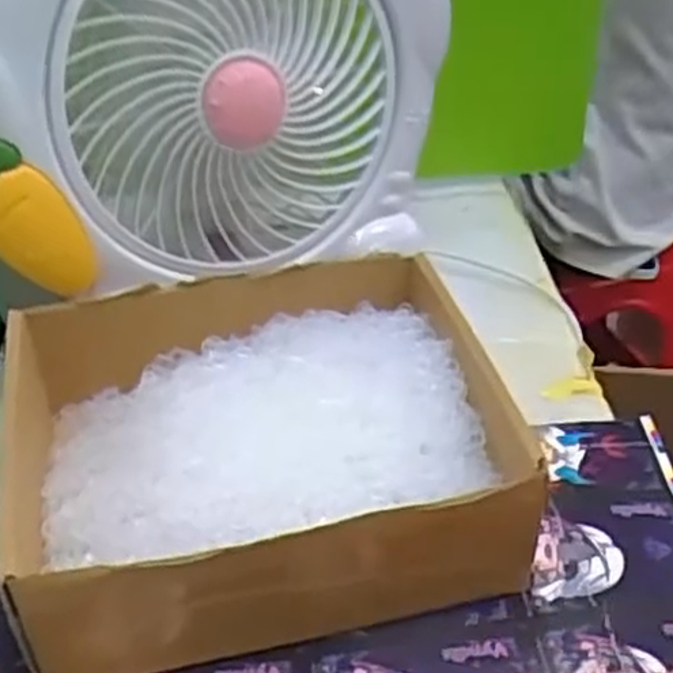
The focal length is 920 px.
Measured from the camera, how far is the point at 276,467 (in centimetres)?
37.6

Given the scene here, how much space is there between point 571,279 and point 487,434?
0.76m

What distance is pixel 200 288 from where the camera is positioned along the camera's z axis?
1.496 feet

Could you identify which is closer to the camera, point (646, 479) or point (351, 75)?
point (646, 479)

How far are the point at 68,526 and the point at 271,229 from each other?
0.21m

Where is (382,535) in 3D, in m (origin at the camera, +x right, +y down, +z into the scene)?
(0.017, 0.074, 0.340)

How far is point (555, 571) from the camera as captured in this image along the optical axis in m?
0.39

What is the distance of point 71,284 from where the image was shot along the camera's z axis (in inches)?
18.56

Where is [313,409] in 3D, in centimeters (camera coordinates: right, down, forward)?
(-1.0, 3.2, 39.9)

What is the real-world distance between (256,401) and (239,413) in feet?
0.04

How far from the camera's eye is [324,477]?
0.37 m

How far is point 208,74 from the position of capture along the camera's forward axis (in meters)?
0.46

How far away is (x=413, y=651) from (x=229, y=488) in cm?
10.0

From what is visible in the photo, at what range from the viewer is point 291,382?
418 millimetres

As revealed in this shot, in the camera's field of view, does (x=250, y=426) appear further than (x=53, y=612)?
Yes

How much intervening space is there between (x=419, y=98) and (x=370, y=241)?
0.08 meters

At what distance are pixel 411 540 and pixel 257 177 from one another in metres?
0.23

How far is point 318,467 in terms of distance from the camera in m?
0.38

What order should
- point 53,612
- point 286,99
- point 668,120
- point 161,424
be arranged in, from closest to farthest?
point 53,612, point 161,424, point 286,99, point 668,120

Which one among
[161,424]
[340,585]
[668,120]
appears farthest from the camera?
[668,120]

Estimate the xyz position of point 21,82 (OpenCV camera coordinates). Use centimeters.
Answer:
(-14.5, -11.6, 43.2)

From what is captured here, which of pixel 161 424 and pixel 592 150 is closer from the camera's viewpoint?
pixel 161 424

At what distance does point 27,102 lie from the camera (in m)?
0.44
